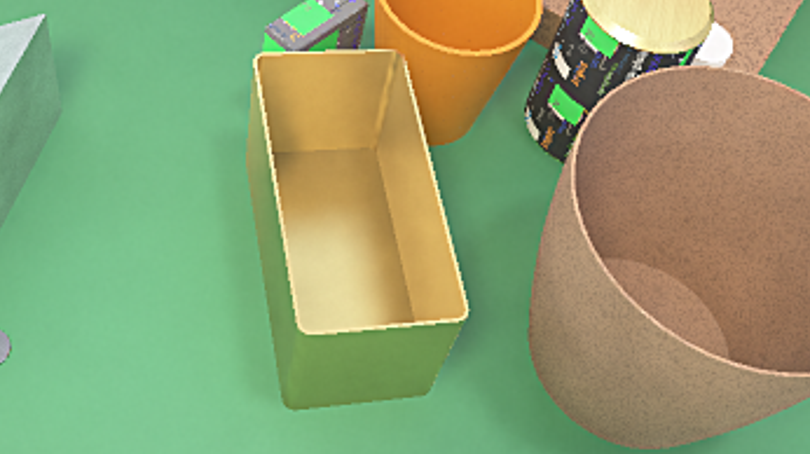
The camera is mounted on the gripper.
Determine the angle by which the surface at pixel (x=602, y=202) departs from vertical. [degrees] 11
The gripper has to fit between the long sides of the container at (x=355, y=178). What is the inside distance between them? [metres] 0.074
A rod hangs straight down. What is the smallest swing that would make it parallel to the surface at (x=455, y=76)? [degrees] 9
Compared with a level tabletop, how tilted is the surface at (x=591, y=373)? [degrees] 80
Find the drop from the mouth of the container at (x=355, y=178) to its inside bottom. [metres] 0.081
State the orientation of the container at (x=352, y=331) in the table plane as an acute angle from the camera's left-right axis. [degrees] 79
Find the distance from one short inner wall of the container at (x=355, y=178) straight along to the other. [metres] 0.155
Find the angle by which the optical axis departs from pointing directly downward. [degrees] 35
